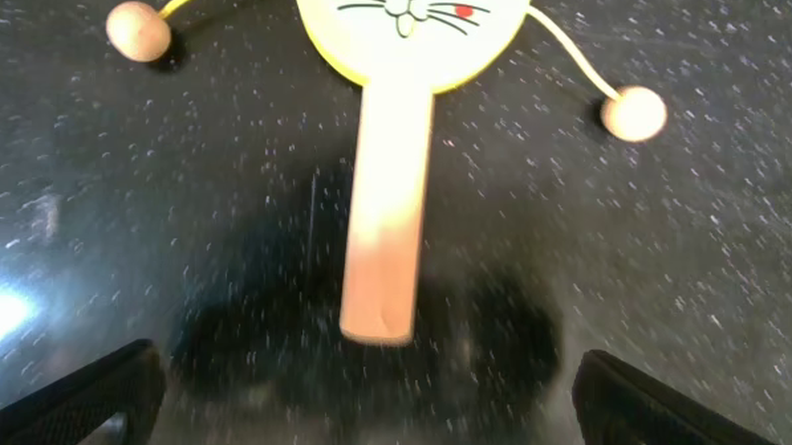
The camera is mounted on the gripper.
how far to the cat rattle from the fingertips 0.071m
